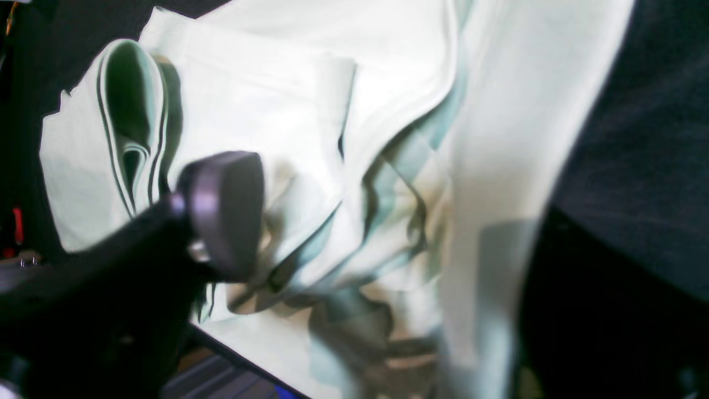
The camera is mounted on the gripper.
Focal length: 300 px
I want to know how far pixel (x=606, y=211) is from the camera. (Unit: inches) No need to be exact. 3
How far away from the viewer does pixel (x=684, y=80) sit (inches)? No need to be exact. 3
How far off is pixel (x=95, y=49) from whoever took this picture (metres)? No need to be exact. 0.23
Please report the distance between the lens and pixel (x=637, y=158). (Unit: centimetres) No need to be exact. 8
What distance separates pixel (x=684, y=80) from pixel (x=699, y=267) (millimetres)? 46
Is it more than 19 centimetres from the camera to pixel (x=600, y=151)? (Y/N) N.
